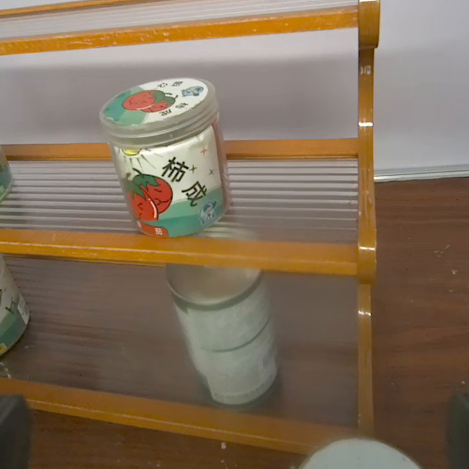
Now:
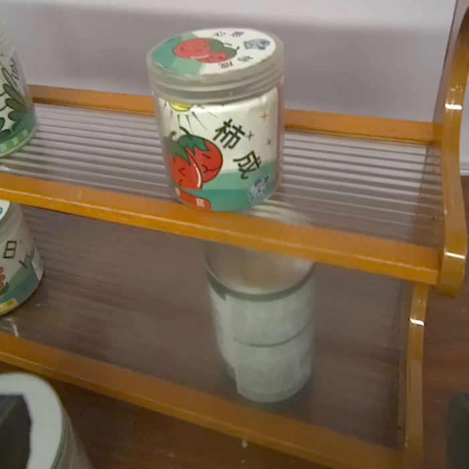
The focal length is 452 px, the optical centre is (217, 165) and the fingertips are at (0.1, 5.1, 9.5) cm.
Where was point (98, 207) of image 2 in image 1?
[71, 246]
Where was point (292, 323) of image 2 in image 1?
[249, 326]
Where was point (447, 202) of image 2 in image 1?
[362, 205]
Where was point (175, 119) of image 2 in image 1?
[128, 162]
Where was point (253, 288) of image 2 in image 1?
[211, 299]
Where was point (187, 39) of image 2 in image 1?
[134, 93]
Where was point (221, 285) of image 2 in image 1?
[183, 301]
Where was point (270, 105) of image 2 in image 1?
[207, 141]
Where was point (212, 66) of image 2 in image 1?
[154, 115]
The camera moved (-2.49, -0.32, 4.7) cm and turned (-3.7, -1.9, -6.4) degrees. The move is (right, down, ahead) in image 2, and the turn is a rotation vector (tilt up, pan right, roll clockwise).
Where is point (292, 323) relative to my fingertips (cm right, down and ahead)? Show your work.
Match in image 1: (249, 326)
Lens distortion: small
With the camera's turn undone = (249, 326) rotated by (3.7, 1.9, 6.4) degrees = (247, 297)
Parallax in x = 247 - 292 = -45 px
Pixels from centre = 247 - 217 = 30 px
Depth = (focal length · move right - pixels from centre · move ahead) / parallax = (452 · (-2.49) - 30 · 4.7) / (-45) = (-1125.48 - 141) / (-45) = -1266.48 / (-45) = 28.1 cm
Right of the camera ≈ 4.7 cm
Down from the camera ≈ 9.2 cm
From the fingertips = (right, down, depth) - fingertips = (4.7, 9.2, 28.1) - (0.1, 5.1, 9.5) = (4.6, 4.1, 18.6) cm
Between the fingers? no
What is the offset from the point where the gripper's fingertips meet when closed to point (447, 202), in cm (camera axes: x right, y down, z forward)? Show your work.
Match in image 1: (362, 205)
Lens distortion: small
With the camera's turn undone = (362, 205) rotated by (3.7, 1.9, 6.4) degrees = (374, 193)
Parallax in x = 374 - 447 = -73 px
Pixels from centre = 374 - 217 = 157 px
Depth = (focal length · move right - pixels from centre · move ahead) / parallax = (452 · (-2.49) - 157 · 4.7) / (-73) = (-1125.48 - 737.9) / (-73) = -1863.38 / (-73) = 25.5 cm
Right of the camera = (x - centre x) · depth / focal length = (447 - 217) · 25.5 / 452 = 13.0 cm
Down from the camera = (y - centre y) · depth / focal length = (202 - 165) · 25.5 / 452 = 2.1 cm
From the fingertips = (right, down, depth) - fingertips = (13.0, 2.1, 25.5) - (0.1, 5.1, 9.5) = (12.9, -3.0, 16.0) cm
Between the fingers? no
